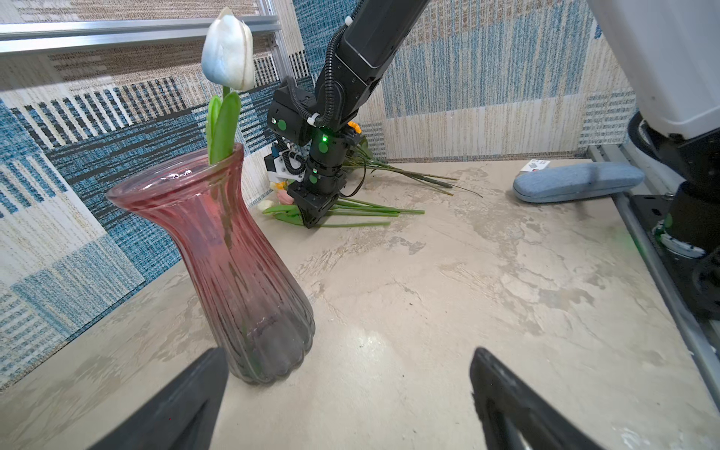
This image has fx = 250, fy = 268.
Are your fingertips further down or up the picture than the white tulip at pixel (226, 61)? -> Down.
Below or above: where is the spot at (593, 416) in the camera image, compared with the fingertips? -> Below.
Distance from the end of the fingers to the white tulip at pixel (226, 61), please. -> 16.5 cm.
